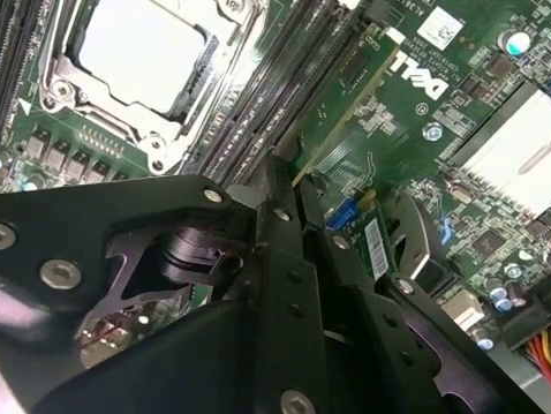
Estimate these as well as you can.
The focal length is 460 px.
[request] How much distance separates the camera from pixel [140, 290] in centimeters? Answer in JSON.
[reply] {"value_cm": 10.2}
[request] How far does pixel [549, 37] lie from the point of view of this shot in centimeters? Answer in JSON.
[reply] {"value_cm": 17.7}
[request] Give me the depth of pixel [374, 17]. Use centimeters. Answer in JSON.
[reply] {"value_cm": 16.0}
